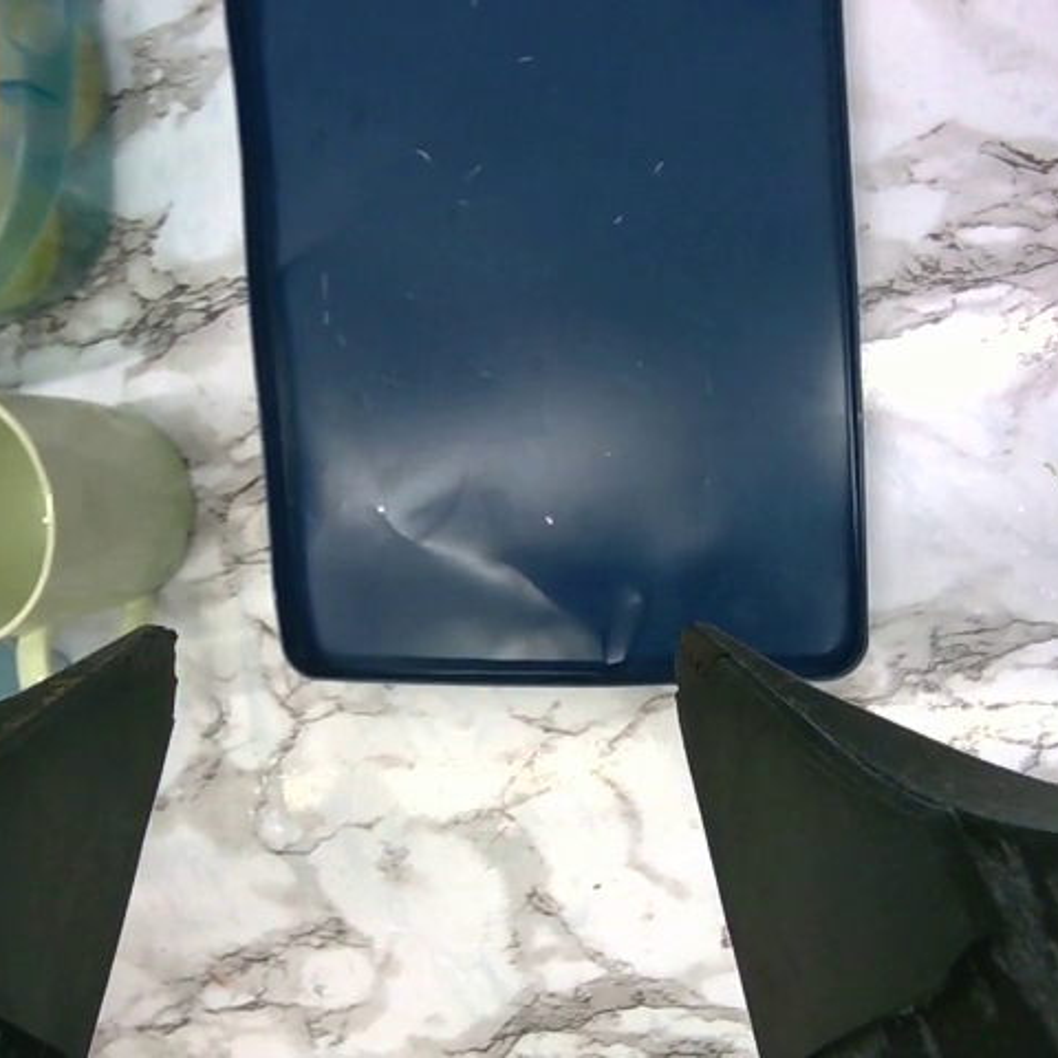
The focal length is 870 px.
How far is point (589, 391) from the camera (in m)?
0.308
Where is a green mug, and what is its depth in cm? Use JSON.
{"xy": [14, 516], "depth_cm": 34.9}
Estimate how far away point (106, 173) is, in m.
0.360
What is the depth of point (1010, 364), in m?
0.269
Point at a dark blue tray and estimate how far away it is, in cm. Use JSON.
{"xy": [552, 230], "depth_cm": 30.8}
